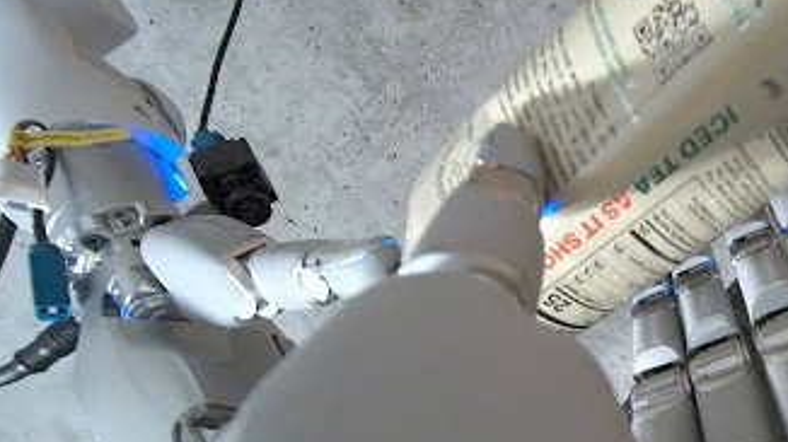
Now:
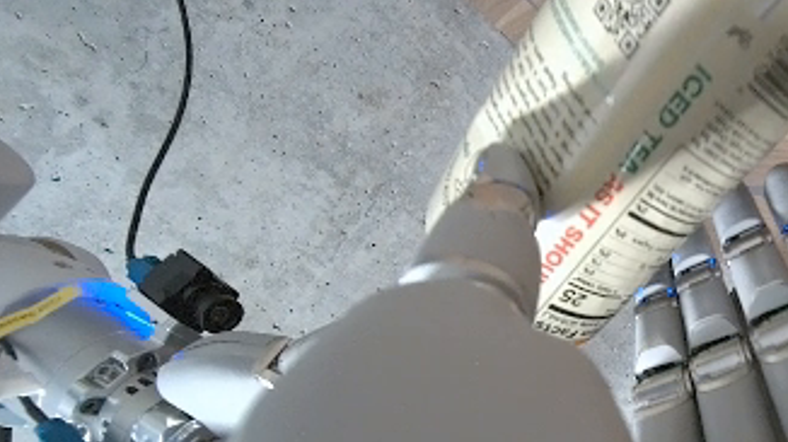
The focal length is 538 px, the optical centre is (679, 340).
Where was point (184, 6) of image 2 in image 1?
out of view
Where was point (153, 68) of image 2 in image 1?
out of view
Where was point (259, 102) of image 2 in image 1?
out of view
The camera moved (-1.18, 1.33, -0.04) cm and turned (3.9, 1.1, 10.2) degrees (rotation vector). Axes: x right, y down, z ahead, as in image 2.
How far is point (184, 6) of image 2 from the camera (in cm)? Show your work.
Same point in image 1: out of view, so can't triangulate
Depth ≈ 63.2 cm
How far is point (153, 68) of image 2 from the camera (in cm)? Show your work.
Same point in image 1: out of view, so can't triangulate
Depth ≈ 63.8 cm
